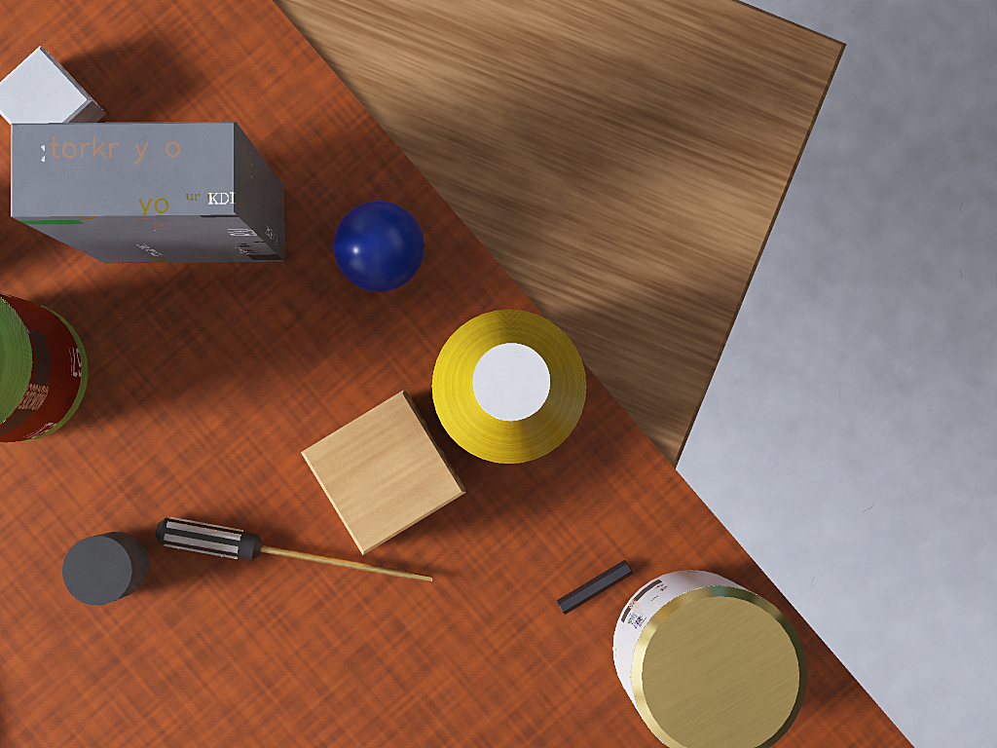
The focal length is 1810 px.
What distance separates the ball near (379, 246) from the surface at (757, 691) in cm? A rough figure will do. ~26 centimetres
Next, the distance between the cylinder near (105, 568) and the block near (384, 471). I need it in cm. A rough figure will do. ~13 centimetres
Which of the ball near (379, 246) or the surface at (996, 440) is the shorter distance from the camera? the ball near (379, 246)
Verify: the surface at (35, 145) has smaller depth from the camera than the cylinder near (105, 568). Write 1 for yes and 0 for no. 1
